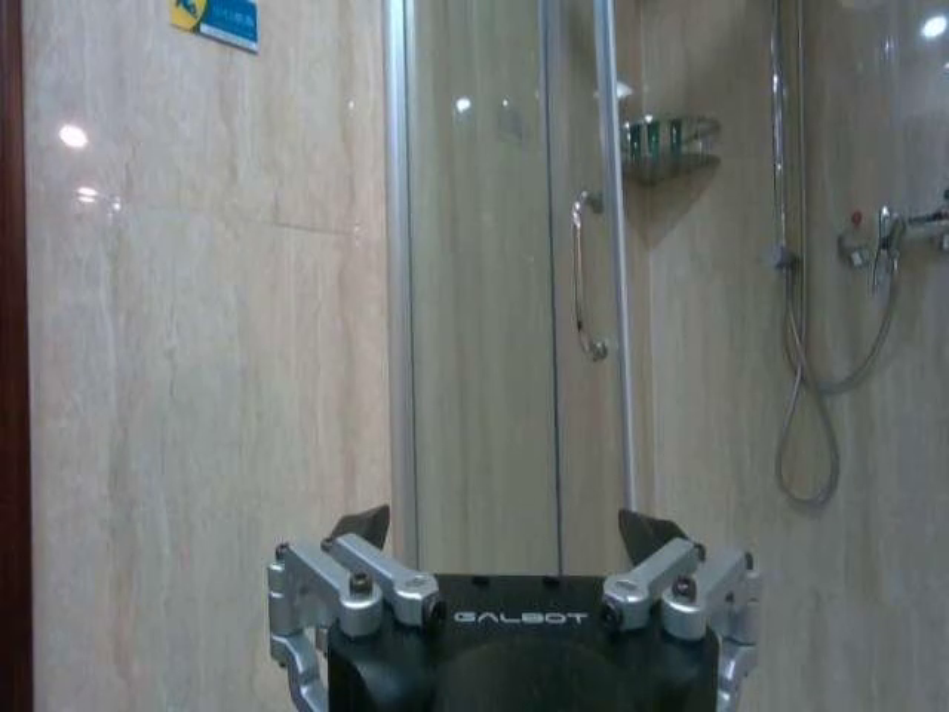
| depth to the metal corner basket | 1.331 m |
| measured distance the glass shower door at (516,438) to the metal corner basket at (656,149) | 0.929 m |
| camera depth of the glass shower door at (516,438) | 0.695 m |
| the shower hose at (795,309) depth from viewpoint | 1.142 m |
